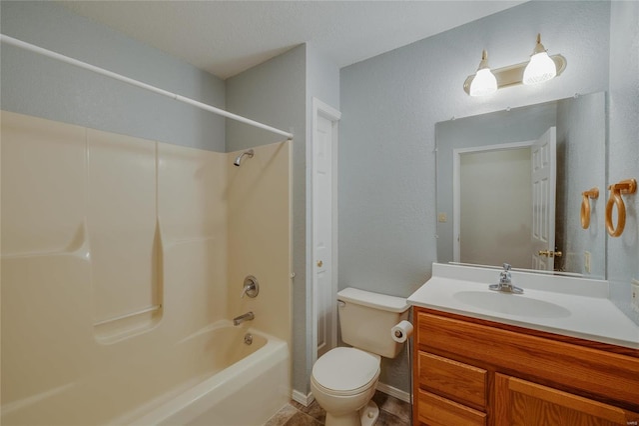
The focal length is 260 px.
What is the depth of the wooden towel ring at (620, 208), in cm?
103.5
